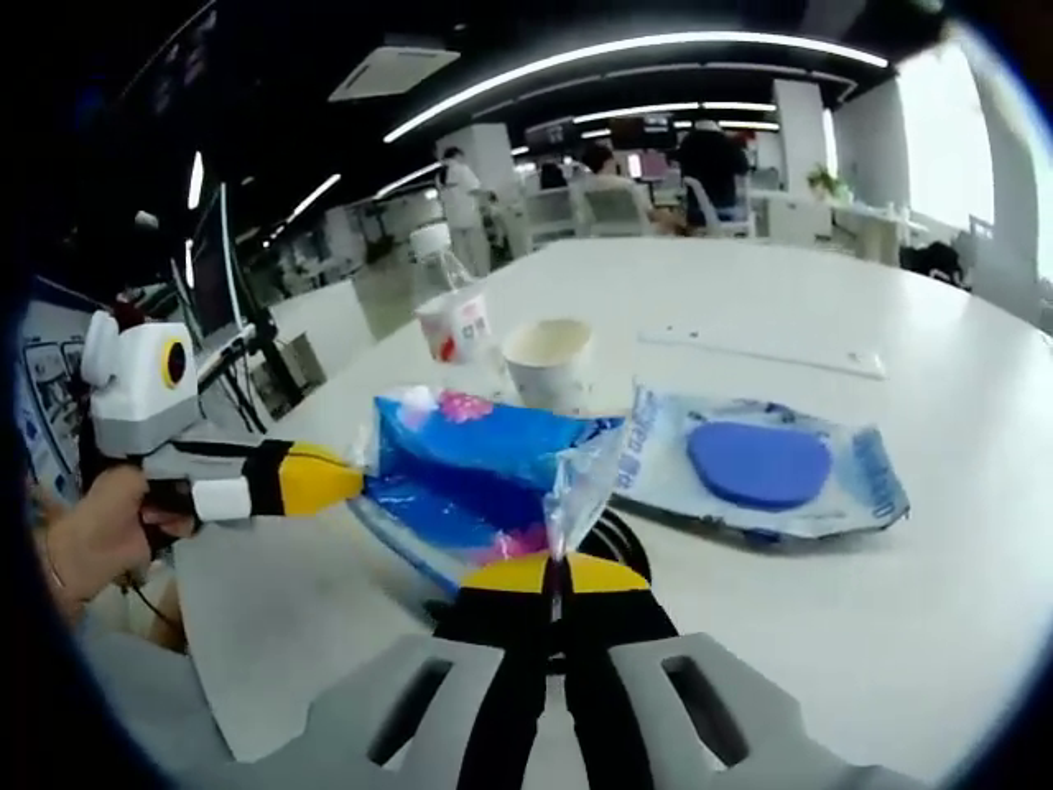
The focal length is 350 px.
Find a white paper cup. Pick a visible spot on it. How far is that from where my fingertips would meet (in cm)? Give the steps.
Where the fingertips would meet: at (577, 542), depth ≈ 12.8 cm
White paper cup: at (556, 346), depth ≈ 27.2 cm
Forward = object depth − fingertip depth = 27.2 − 12.8 = 14.4 cm
Right of the fingertips ≈ -0.4 cm
Down from the fingertips ≈ -9.8 cm
Distance = √(forward² + right² + down²) = √(14.4² + (-0.4)² + (-9.8)²) = 17.4 cm
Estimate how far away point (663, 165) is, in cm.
246.4
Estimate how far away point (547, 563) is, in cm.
10.1
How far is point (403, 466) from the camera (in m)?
0.162
